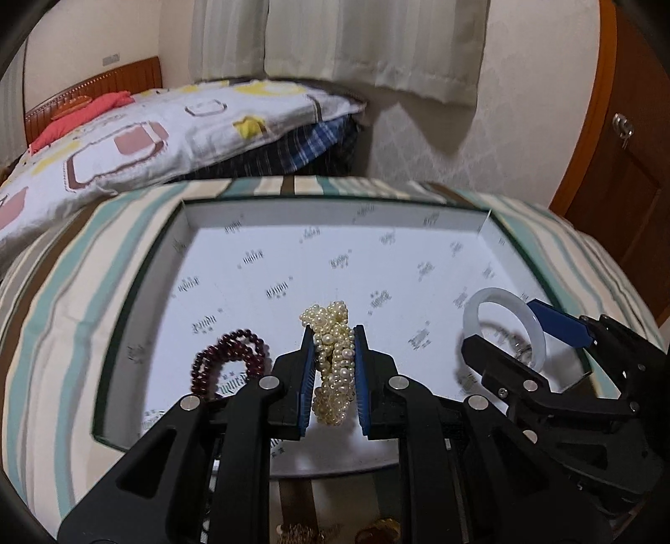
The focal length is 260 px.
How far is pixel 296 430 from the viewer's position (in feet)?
0.206

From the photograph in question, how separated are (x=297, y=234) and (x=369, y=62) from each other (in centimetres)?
75.2

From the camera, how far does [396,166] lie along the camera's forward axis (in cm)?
87.2

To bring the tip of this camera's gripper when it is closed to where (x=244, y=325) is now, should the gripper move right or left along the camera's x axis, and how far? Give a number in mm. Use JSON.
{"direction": "left", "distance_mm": 60}

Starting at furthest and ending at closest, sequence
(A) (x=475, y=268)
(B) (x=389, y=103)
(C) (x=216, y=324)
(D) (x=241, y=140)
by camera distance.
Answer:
(B) (x=389, y=103) > (D) (x=241, y=140) > (A) (x=475, y=268) > (C) (x=216, y=324)

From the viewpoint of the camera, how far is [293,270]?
7.97 inches

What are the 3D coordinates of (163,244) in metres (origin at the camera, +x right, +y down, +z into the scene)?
(-0.139, -0.021, 0.174)

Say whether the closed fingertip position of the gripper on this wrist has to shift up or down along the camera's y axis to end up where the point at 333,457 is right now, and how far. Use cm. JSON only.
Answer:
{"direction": "down", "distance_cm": 6.4}

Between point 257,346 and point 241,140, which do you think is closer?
point 257,346

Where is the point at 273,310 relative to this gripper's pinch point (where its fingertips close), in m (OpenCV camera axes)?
(-0.043, -0.007, 0.043)

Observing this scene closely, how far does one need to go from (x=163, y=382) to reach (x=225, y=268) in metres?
0.104

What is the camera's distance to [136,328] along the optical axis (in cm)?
12.8

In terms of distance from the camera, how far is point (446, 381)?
0.479ft

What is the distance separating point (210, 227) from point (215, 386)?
0.157 m

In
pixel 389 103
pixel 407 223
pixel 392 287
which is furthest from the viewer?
pixel 389 103

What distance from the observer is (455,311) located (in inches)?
7.44

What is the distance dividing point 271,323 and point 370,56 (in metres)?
0.851

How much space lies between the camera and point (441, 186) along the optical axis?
1.274 ft

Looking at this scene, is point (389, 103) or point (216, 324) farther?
point (389, 103)

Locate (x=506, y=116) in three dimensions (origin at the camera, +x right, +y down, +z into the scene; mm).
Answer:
(503, -450, 534)

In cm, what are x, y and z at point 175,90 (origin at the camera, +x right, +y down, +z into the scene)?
(-94.7, -106.2, 102.3)

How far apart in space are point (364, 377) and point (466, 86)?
78.8 centimetres

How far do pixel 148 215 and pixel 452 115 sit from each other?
81.9 cm

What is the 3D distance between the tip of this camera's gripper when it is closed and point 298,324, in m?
0.045

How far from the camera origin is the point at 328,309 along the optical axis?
12.8 centimetres

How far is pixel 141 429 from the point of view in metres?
0.096
